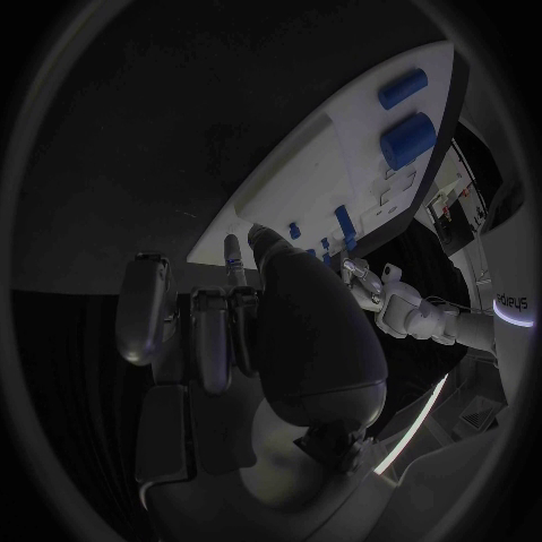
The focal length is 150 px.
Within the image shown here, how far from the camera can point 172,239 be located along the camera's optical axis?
0.531 feet

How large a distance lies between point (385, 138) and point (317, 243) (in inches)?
8.64

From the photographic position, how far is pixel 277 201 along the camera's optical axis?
144mm

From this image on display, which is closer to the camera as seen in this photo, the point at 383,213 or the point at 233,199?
the point at 233,199

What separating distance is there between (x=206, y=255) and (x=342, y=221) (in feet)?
0.64

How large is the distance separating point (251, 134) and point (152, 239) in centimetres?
14.8

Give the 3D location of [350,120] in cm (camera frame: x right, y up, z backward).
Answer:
(7.0, 10.6, -9.7)

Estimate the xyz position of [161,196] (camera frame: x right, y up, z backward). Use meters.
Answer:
(-0.101, 0.056, -0.111)

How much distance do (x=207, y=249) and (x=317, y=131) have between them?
0.17m

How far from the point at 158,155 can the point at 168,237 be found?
0.299 feet

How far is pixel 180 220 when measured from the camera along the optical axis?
144mm

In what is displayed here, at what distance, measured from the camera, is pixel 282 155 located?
110 mm

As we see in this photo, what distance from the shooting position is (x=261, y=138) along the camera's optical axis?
105 mm

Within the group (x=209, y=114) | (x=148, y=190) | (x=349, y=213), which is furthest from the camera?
(x=349, y=213)

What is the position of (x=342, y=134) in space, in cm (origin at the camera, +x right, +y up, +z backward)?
(6.6, 10.1, -10.9)

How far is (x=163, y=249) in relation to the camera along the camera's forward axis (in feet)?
0.55

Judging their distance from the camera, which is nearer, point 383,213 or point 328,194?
point 328,194

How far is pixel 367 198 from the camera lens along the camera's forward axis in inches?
8.56

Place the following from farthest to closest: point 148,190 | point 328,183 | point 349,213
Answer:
1. point 349,213
2. point 328,183
3. point 148,190

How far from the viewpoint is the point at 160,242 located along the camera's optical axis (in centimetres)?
15.7

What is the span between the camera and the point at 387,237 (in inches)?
20.49

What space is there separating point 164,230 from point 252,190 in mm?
109

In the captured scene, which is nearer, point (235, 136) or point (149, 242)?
point (235, 136)
